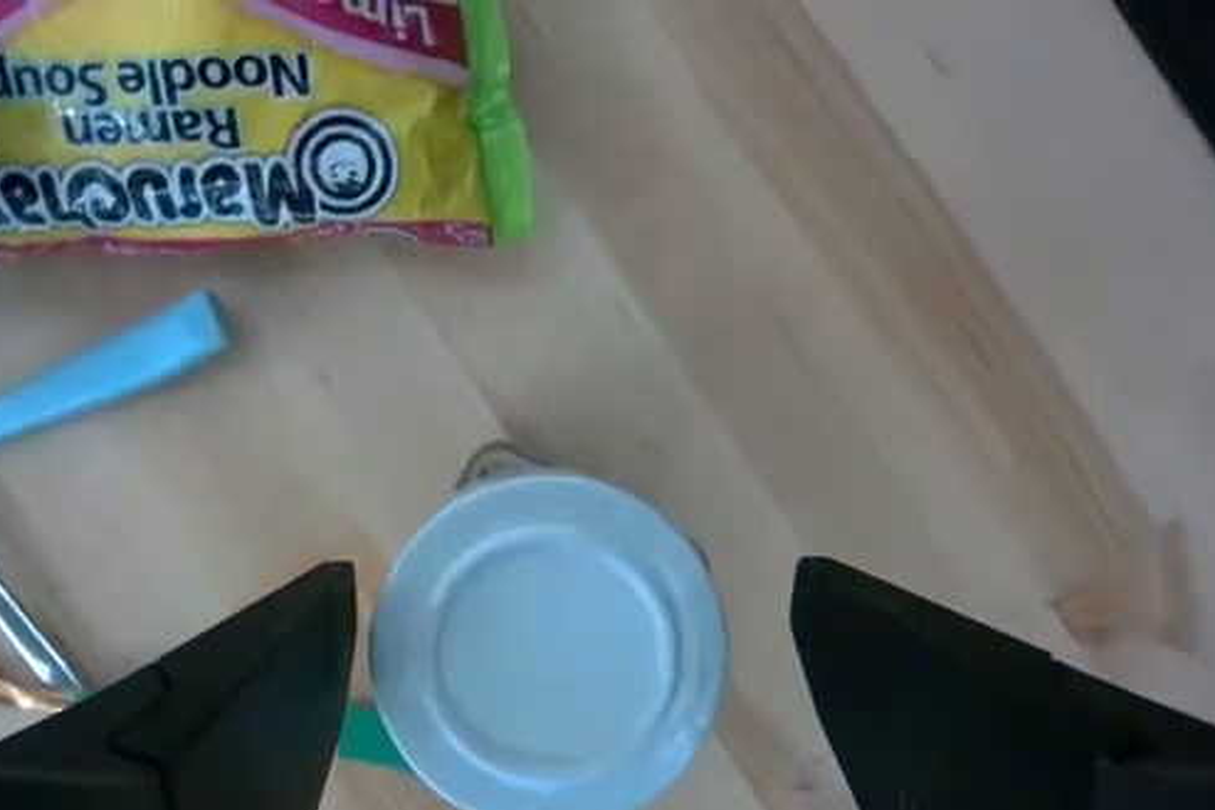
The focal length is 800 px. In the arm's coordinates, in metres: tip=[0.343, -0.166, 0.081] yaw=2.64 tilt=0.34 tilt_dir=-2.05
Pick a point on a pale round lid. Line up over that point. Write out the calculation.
Pale round lid: at (549, 638)
Spot straight below the gripper: (577, 592)
Offset right in the picture: about -0.004 m
Offset up in the picture: about -0.002 m
Picture right, in the arm's axes = (cos(yaw), sin(yaw)) = (cos(2.64), sin(2.64)) = (-0.877, 0.481)
Picture up, in the arm's axes = (-sin(yaw), cos(yaw)) = (-0.481, -0.877)
Move = offset right * picture right + offset up * picture up = -0.004 * (-0.877, 0.481) + (-0.002) * (-0.481, -0.877) = (0.004, 0.000) m
New position = tip + move = (0.343, -0.166) + (0.004, 0.000) = (0.347, -0.166) m
Length of the move = sqrt(0.004^2 + 0.000^2) = 0.004 m
Already lined up (within 0.02 m)? 0.004 < 0.02, so yes
